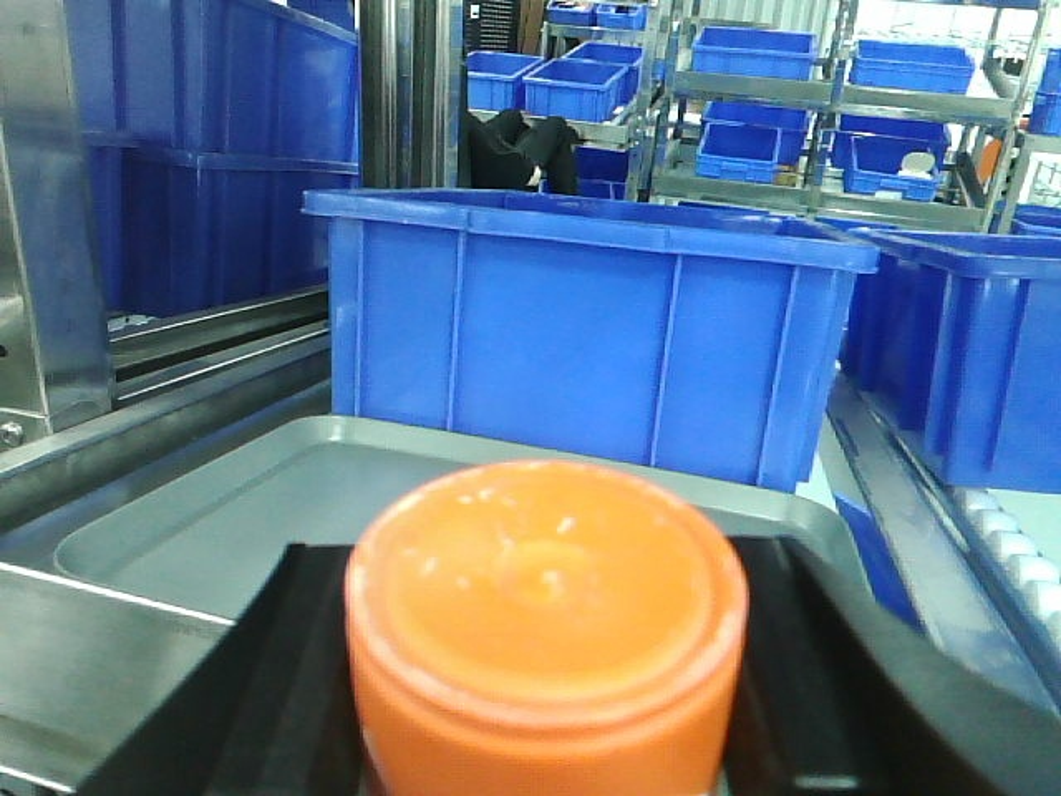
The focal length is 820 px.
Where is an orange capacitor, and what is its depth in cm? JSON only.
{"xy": [547, 612], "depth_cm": 8.5}
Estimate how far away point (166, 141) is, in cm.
81.7
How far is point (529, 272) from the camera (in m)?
0.514
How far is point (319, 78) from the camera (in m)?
0.975
